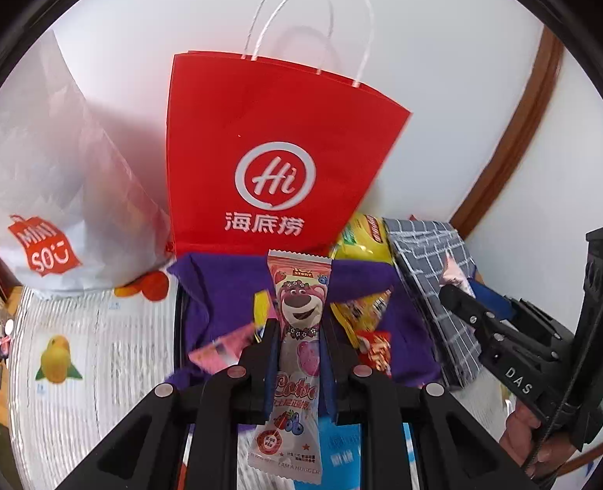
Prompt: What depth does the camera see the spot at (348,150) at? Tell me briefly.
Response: The depth is 0.230 m.

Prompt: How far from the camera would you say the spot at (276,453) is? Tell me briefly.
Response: Approximately 0.069 m.

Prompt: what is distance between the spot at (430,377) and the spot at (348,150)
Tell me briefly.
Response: Close to 0.305 m.

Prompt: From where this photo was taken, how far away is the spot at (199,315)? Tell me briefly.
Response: Approximately 0.254 m.

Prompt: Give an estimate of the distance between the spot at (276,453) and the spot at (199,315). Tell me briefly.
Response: My estimate is 0.215 m.

